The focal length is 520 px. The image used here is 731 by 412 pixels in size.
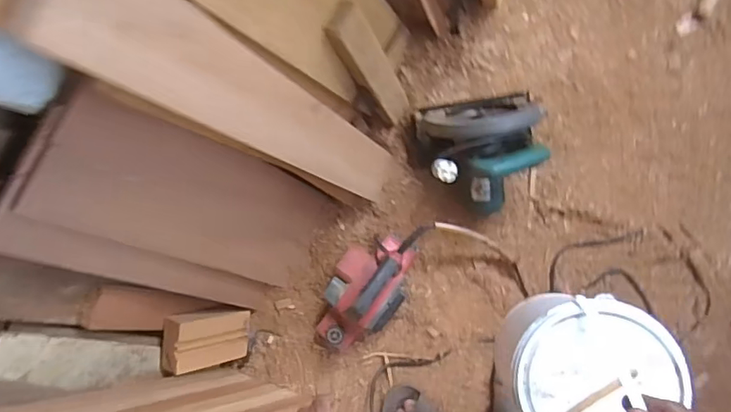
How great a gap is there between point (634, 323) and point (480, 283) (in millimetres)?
542

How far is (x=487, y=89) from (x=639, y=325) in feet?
2.165

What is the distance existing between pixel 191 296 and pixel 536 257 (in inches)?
28.45

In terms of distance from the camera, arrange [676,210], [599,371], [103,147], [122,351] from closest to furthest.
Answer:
[599,371], [103,147], [122,351], [676,210]

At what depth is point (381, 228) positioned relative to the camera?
44.62 inches

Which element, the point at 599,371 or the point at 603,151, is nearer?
the point at 599,371

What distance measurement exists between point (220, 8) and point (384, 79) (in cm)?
42.2

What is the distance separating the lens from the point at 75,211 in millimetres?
767

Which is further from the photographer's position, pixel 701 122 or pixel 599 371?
pixel 701 122

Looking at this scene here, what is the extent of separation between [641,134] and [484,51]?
14.59 inches

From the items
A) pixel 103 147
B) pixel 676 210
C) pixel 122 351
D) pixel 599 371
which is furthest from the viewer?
pixel 676 210

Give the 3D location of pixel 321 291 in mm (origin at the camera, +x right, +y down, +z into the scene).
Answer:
(-98, 190, 1157)

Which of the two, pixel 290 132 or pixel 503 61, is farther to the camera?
pixel 503 61

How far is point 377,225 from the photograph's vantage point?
113.4 centimetres

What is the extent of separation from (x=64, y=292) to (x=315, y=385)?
0.543 meters

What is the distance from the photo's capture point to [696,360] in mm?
1094

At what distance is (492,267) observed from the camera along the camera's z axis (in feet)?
3.613

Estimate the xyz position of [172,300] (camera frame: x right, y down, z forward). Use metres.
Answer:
(-0.390, 0.191, 1.050)

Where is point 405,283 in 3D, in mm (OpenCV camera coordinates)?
(86, 168, 1135)

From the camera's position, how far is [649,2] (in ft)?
3.615

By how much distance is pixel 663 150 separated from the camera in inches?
43.57

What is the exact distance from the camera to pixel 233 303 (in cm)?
112.2

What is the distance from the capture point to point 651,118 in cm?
110.4
